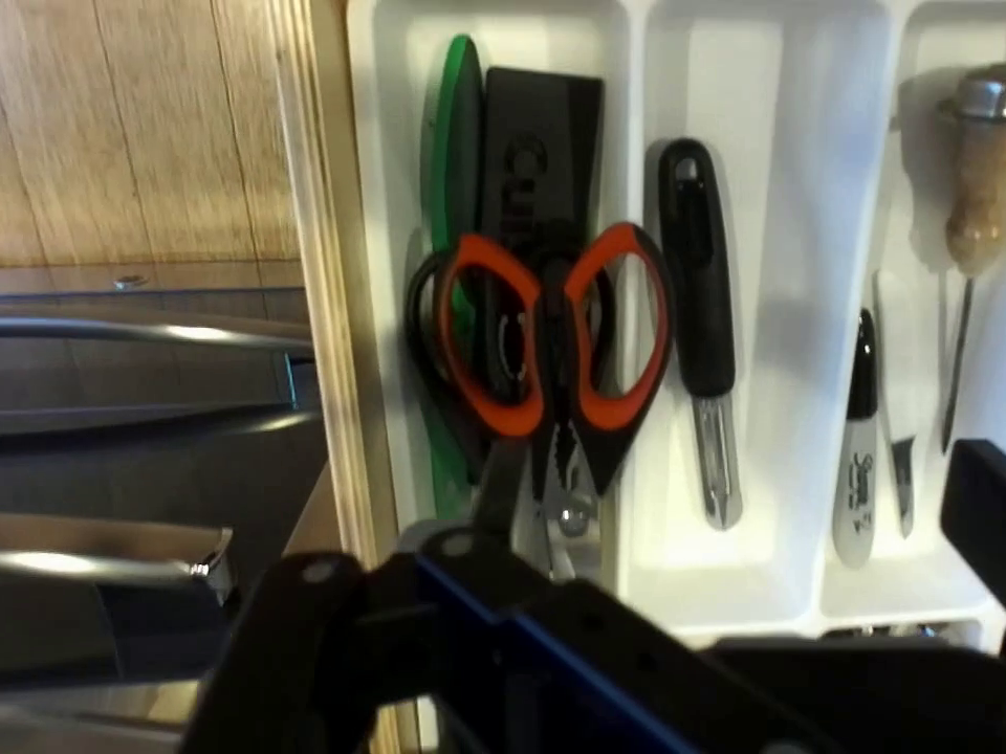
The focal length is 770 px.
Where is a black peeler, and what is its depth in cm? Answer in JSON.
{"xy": [703, 283], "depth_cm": 32.5}
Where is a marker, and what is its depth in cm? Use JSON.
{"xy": [856, 483], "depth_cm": 36.6}
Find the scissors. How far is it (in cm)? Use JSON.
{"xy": [612, 411], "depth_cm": 30.2}
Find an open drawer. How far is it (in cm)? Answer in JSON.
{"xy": [314, 211], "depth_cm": 23.6}
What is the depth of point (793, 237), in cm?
33.0
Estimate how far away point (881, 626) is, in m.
0.369
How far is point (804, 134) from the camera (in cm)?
31.4
